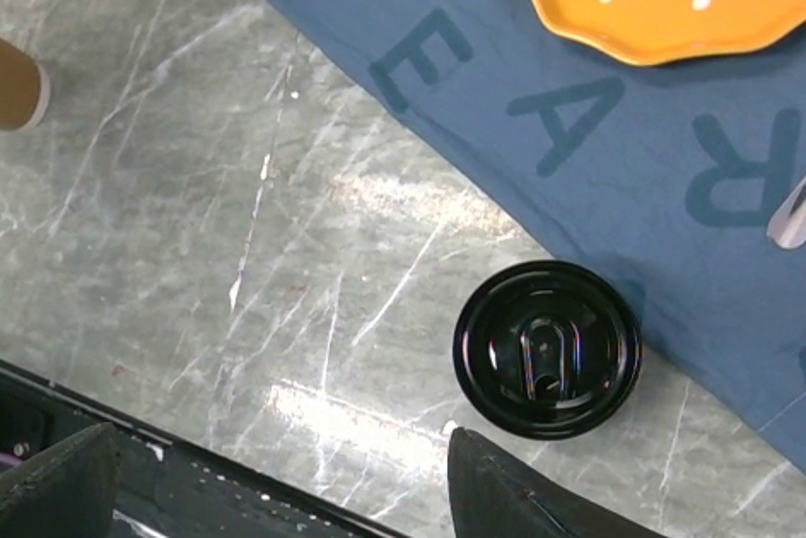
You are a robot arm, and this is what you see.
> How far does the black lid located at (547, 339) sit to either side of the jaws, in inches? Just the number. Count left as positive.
-5.2
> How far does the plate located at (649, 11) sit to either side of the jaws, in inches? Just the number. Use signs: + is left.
-7.1
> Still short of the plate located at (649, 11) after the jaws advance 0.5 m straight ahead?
No
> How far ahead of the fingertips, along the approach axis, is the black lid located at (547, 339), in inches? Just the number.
6.0
